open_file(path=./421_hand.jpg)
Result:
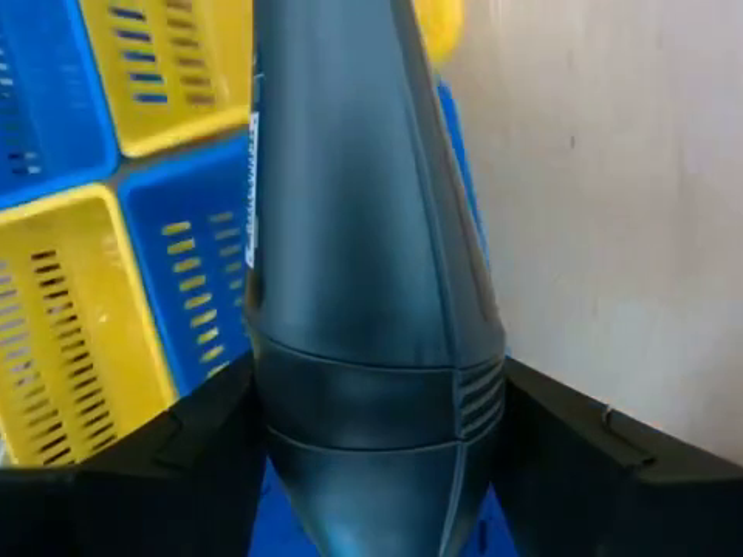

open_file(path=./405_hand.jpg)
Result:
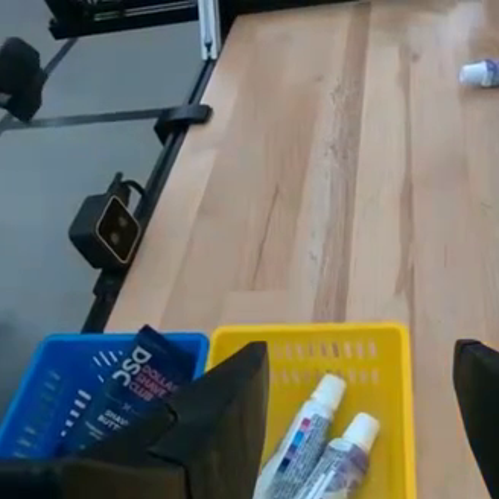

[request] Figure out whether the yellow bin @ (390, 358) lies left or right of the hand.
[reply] right
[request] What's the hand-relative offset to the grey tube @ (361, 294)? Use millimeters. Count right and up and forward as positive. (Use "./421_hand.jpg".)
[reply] -4, +29, -29
